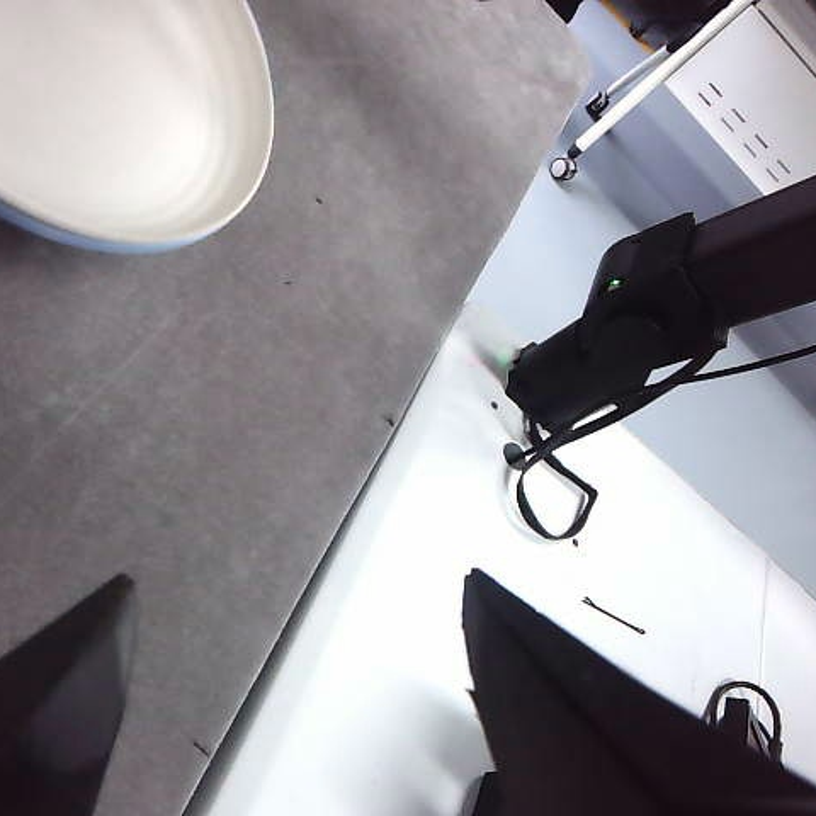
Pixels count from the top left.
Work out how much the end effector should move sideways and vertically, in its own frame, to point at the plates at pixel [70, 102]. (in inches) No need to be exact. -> 5 in left, 3 in up
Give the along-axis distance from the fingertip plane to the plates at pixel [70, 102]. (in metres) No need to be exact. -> about 0.33 m
